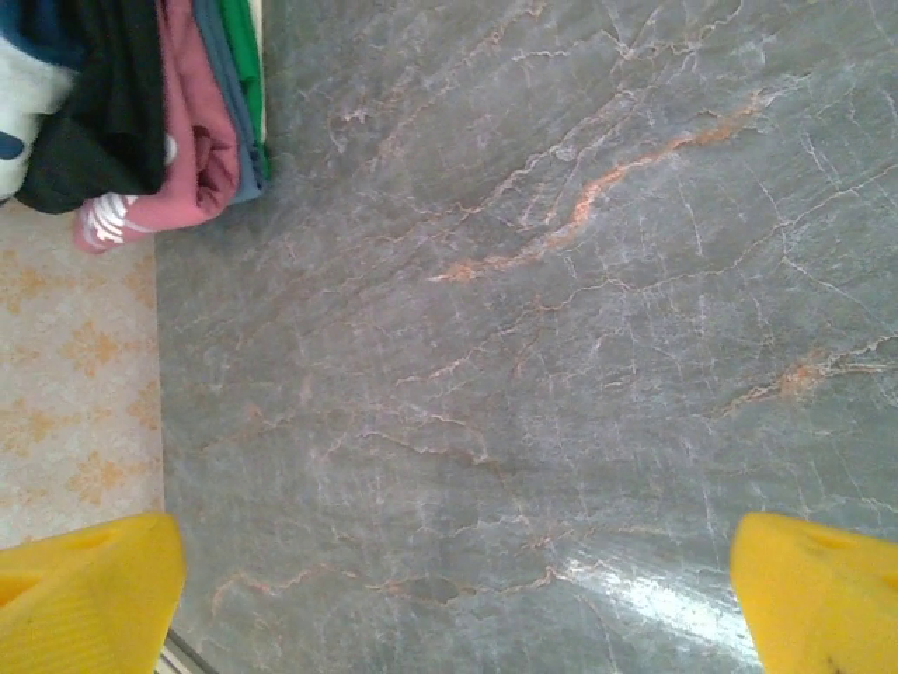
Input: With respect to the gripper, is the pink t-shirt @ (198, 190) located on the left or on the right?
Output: Left.
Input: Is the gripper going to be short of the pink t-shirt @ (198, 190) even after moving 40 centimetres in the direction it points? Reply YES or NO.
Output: NO.
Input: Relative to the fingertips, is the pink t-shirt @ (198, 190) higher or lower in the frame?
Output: Higher.
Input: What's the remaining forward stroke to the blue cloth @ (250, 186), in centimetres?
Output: Around 30.7 centimetres.
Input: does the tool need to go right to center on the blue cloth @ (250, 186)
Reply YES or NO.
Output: NO.
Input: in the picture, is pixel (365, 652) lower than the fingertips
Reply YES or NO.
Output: YES.
